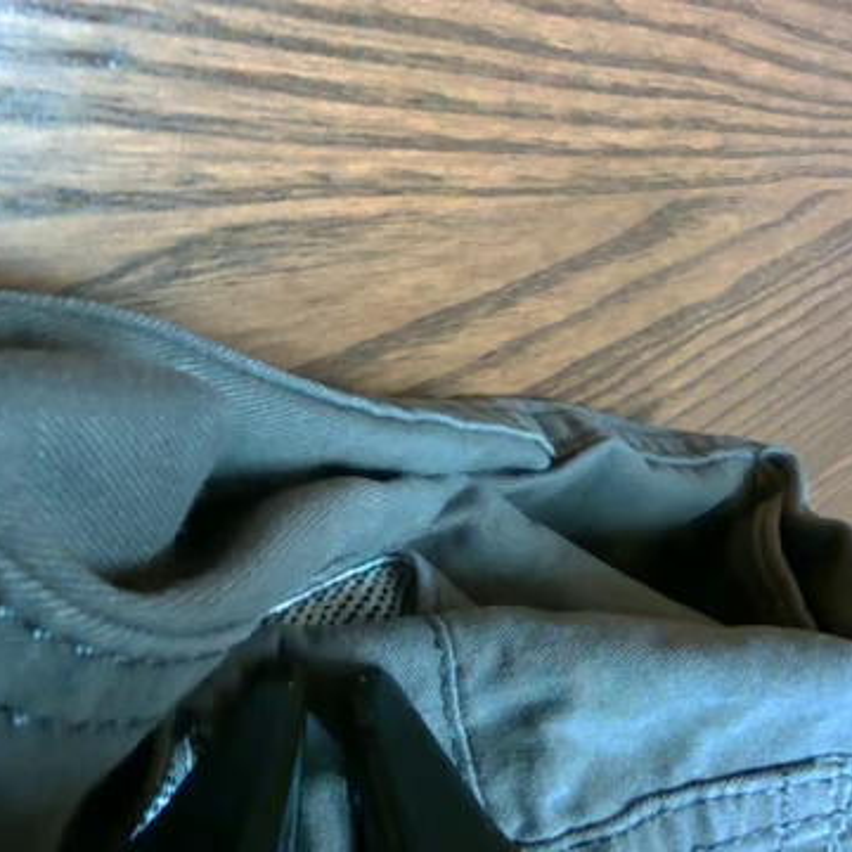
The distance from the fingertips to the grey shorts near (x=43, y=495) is 5.1 centimeters.
